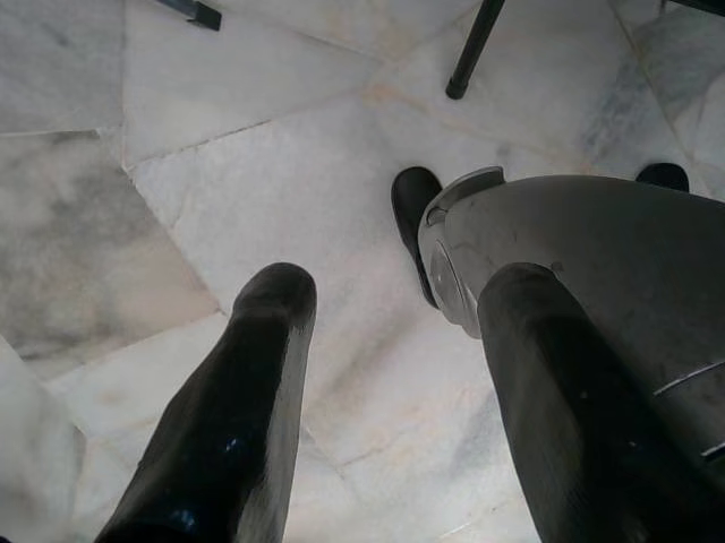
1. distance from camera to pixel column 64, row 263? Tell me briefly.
Maybe 612 mm.
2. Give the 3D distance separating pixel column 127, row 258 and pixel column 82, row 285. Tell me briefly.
Looks like 78 mm.
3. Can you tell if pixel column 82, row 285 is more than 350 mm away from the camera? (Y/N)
Y
